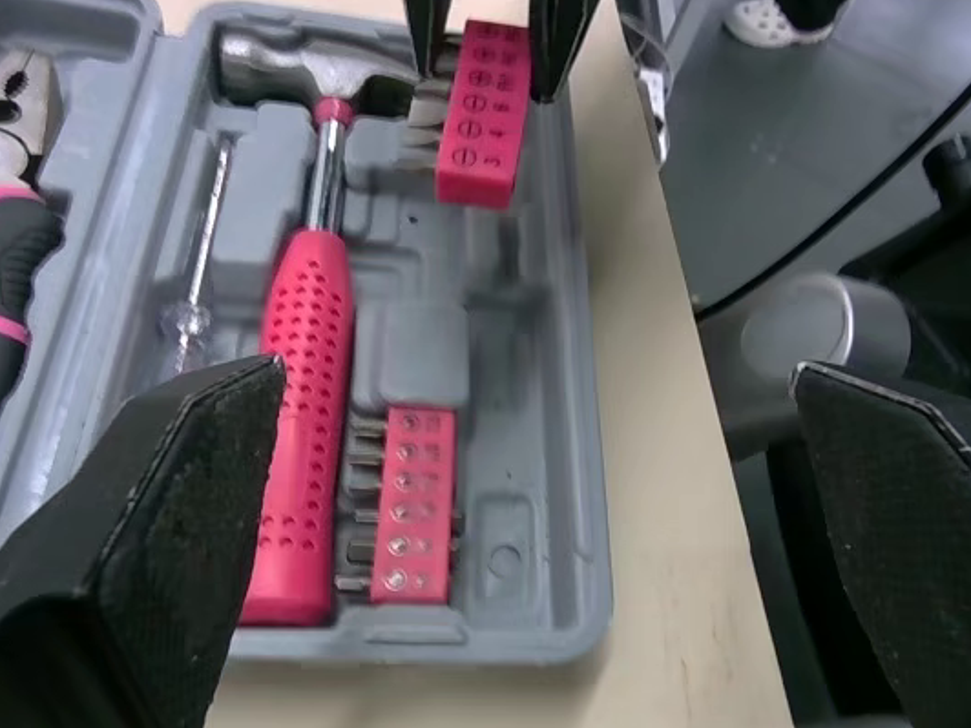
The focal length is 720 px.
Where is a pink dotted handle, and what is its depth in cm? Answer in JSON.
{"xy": [479, 156], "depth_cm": 16.2}
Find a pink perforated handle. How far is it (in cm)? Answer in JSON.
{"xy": [309, 303], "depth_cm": 18.1}
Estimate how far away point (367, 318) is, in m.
0.19
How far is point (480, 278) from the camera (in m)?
0.21
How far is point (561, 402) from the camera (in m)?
0.19
